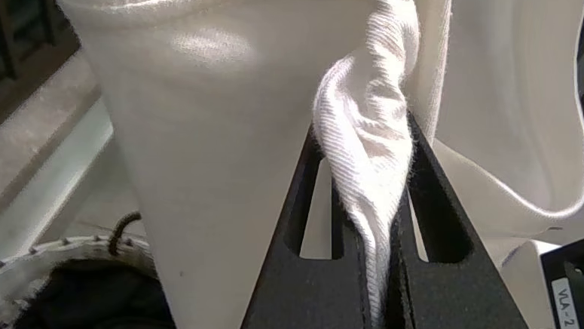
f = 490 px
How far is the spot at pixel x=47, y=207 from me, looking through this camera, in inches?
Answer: 42
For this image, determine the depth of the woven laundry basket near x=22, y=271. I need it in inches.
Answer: 27
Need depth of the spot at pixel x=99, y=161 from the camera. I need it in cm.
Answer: 125
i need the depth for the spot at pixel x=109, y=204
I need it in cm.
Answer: 122
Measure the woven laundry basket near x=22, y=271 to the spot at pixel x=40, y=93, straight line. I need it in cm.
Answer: 46
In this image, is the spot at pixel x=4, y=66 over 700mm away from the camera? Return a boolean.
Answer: true
